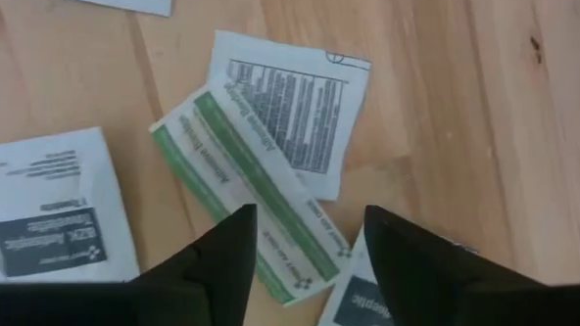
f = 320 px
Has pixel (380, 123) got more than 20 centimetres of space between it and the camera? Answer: Nope
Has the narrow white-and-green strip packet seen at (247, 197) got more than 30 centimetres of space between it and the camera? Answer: Nope
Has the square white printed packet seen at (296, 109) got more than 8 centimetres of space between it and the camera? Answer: Yep
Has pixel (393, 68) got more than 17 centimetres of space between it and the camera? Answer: Nope
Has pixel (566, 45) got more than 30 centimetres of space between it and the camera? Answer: Nope
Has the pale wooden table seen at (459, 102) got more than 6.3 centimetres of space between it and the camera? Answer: Yep
